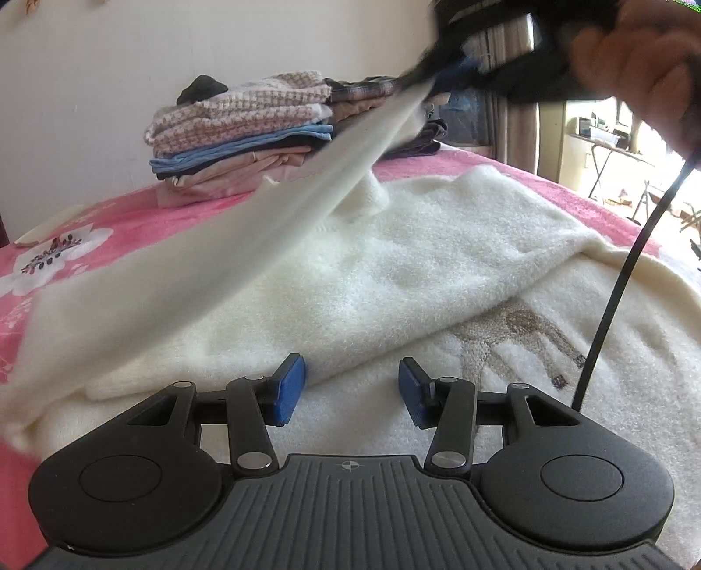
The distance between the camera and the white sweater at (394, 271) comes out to 21.8 cm.
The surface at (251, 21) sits 100.0 cm from the camera.
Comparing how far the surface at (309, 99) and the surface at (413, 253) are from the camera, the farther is the surface at (309, 99).
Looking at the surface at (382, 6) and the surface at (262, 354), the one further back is the surface at (382, 6).
